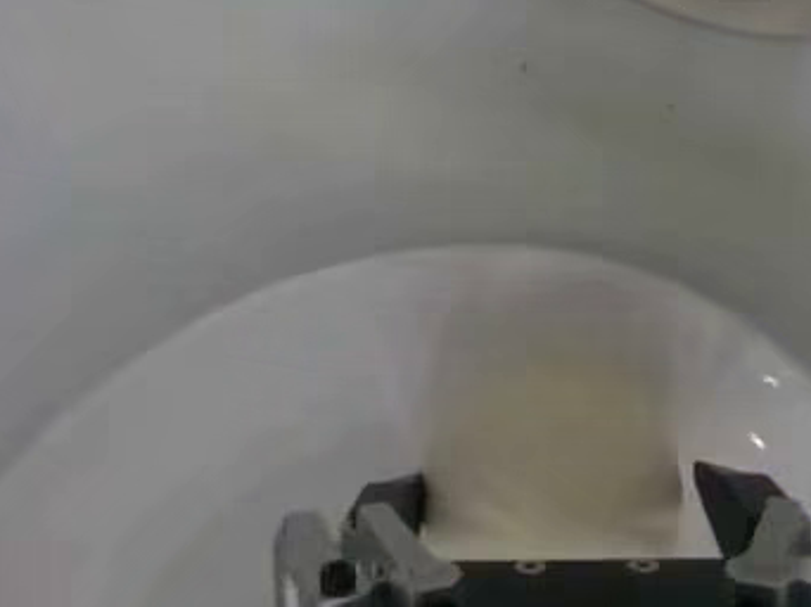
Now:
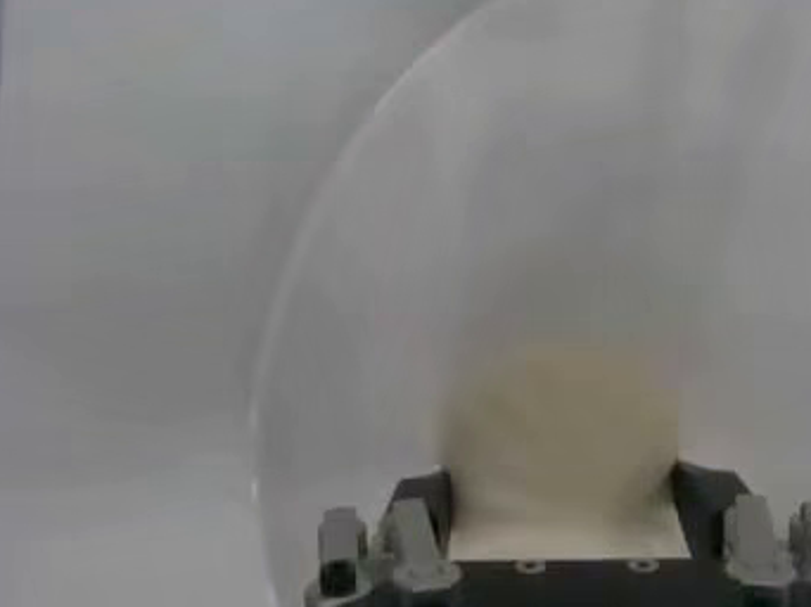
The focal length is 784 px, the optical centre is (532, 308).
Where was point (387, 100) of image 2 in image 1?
[47, 431]
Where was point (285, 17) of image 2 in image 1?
out of view
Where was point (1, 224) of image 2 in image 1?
out of view
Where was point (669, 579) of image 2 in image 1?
on the gripper
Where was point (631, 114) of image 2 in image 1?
[351, 428]
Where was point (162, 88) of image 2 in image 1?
out of view
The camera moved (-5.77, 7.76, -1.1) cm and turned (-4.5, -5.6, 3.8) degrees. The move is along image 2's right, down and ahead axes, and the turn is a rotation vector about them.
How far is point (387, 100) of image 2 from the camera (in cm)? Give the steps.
Same point in image 1: (47, 431)
Lens distortion: small
Corrected for the turn = (47, 431) rotated by (4.5, 5.6, -3.8) degrees = (158, 391)
Disparity in y = 391 - 100 = 291 px
Pixels from centre = 391 - 308 = 83 px
Depth = (focal length * move down - pixels from centre * move ahead) / disparity = (784 * 7.76 - 83 * (-1.1)) / 291 = (6083.84 - (-91.3)) / 291 = 6175.14 / 291 = 21.2 cm
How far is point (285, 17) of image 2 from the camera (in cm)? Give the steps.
Same point in image 1: out of view, so can't triangulate
Depth by eye: about 23.3 cm
